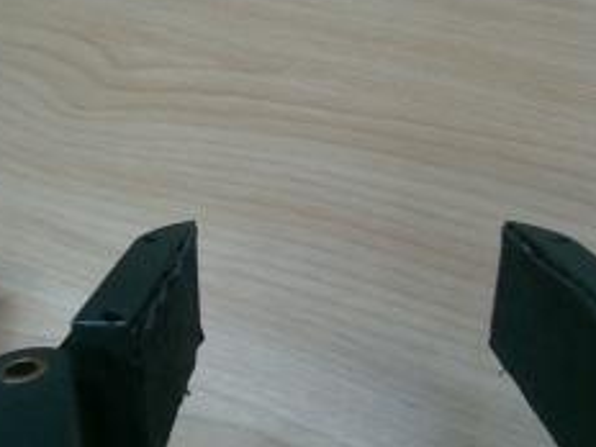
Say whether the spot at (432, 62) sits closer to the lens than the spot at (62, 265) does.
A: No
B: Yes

A

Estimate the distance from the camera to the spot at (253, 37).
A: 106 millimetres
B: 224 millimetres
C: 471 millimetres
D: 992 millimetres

B

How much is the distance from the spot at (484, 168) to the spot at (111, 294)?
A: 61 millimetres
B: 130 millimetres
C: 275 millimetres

B

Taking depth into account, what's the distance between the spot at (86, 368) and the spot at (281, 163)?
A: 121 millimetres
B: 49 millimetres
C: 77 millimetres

A

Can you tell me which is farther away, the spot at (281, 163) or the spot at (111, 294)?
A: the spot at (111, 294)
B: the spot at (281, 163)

B

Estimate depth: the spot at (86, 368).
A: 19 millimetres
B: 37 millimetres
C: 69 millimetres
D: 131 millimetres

C

